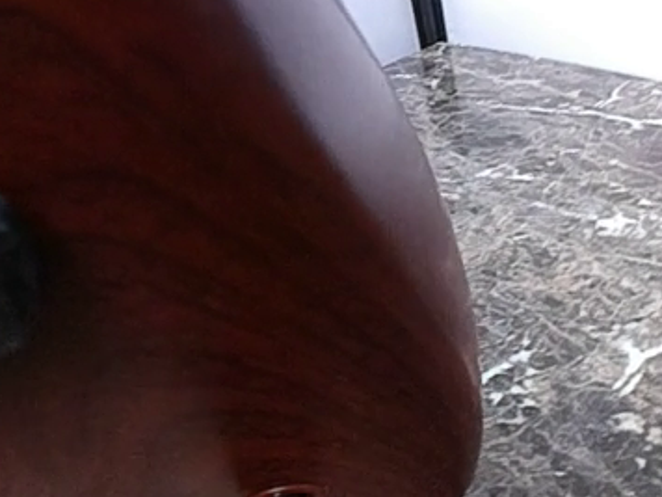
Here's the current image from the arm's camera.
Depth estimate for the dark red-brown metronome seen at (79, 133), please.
4.6 centimetres.
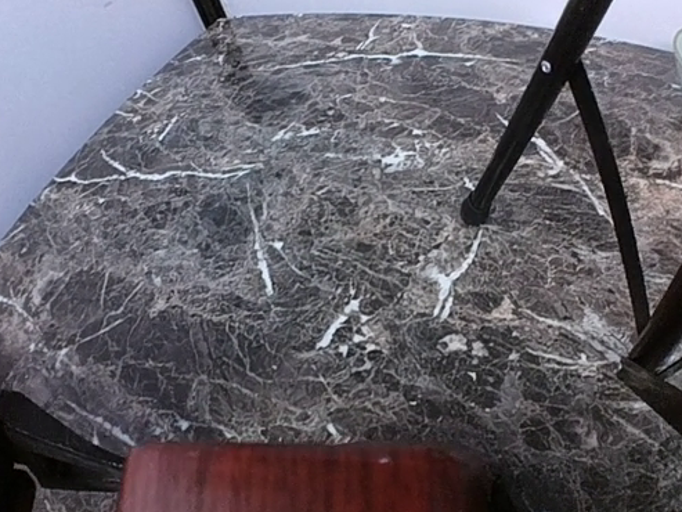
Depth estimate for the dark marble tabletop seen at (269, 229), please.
34.7 centimetres.
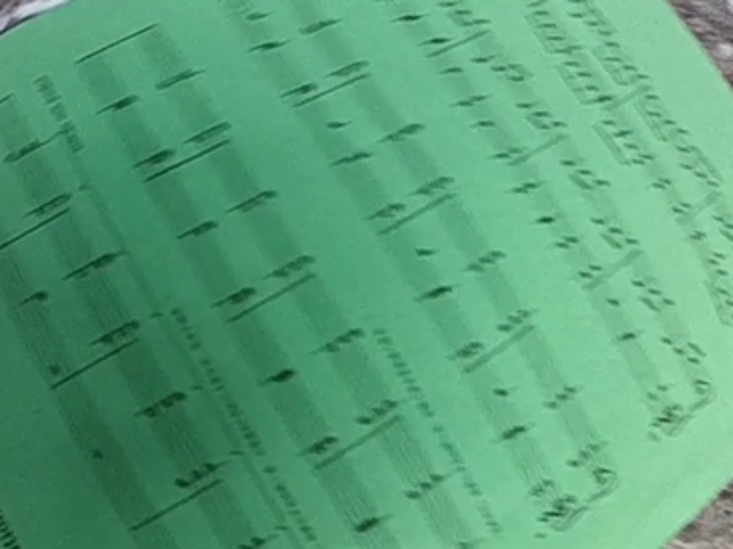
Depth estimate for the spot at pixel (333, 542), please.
14.7 centimetres.
